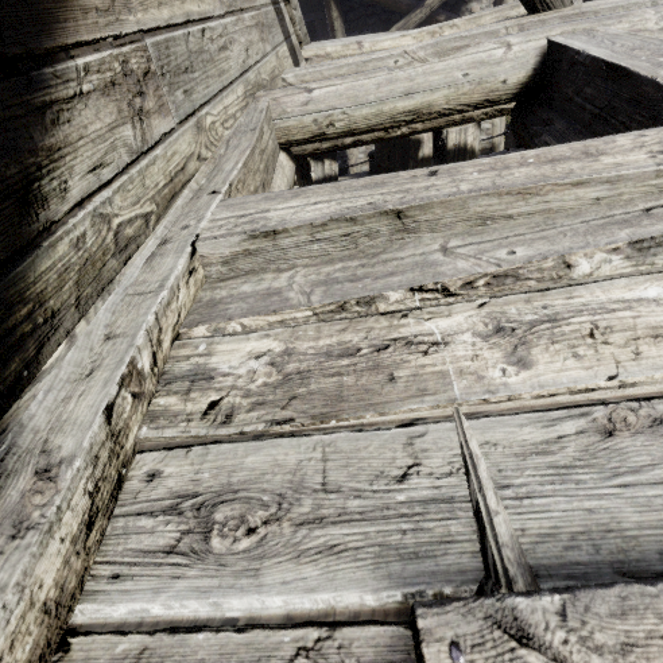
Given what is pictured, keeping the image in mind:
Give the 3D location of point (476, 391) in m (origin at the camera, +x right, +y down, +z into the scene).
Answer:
(0.35, 0.15, 1.03)

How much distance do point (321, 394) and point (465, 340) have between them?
42cm

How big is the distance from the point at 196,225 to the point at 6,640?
1.37 metres

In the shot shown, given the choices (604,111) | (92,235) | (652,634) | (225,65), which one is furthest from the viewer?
(225,65)

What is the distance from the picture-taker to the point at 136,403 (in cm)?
114

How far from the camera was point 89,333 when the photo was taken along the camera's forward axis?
1202mm

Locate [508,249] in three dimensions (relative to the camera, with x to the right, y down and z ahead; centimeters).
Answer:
(56, -25, 136)

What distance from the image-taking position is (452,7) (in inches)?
515

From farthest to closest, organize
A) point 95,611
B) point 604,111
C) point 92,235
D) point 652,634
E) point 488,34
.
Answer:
1. point 488,34
2. point 604,111
3. point 92,235
4. point 95,611
5. point 652,634

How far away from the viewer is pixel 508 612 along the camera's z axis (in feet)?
2.06

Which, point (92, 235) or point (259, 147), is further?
point (259, 147)

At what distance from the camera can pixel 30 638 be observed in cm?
71

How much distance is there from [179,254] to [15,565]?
1052mm

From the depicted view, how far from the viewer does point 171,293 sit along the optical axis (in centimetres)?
140

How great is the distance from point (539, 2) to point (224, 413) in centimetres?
533

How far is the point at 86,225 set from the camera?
1317mm

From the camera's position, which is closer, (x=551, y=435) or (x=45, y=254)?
(x=551, y=435)

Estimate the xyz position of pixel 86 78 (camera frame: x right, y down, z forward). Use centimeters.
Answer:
(-79, -81, 143)

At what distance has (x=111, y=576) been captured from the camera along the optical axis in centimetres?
87

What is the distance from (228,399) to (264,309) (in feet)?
1.19

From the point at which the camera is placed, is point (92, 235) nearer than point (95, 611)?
No

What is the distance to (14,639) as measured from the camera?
0.68 meters

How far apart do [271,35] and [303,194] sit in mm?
3703
